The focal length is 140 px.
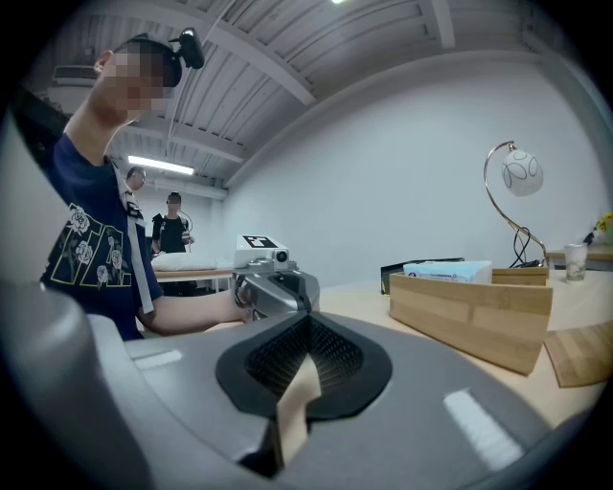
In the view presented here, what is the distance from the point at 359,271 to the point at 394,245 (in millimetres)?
362

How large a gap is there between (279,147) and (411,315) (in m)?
2.462

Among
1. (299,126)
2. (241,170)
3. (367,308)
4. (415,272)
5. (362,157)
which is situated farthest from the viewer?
(241,170)

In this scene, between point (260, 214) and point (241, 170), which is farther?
point (241, 170)

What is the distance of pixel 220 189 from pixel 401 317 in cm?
448.3

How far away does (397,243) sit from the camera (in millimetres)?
1000

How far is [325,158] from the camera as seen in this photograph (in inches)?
56.66

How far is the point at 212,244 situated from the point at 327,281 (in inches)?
138.83

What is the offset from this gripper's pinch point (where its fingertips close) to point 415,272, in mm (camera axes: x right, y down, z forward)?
(192, -1, 107)

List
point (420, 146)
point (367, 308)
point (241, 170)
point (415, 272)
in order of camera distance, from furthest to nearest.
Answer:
point (241, 170) → point (420, 146) → point (367, 308) → point (415, 272)

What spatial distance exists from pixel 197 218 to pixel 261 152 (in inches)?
105.48

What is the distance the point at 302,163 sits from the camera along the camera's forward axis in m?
1.662

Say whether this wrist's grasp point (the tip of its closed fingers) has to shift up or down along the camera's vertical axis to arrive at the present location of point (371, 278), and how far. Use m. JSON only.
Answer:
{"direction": "down", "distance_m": 0.257}

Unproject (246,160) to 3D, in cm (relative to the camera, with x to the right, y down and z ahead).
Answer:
(-119.0, -159.6, 248.5)

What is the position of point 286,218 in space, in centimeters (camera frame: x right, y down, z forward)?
(-26.4, -29.6, 181.4)

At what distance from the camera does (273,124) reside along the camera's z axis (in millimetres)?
1970

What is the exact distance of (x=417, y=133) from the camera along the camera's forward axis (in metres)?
0.842

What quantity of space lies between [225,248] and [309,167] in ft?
9.233

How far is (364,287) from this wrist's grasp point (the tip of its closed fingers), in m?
0.467

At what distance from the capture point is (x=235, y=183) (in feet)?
9.951

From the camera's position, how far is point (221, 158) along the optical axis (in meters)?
2.808

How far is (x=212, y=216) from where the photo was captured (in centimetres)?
360.1

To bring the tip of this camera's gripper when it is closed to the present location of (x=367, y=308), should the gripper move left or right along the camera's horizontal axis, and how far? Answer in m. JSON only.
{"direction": "right", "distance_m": 0.145}

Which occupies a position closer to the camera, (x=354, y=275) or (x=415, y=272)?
(x=415, y=272)

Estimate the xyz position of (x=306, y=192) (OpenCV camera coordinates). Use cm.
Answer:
(-0.7, -56.2, 160.4)

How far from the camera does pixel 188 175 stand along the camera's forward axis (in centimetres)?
308.1

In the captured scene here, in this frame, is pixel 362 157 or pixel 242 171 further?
pixel 242 171
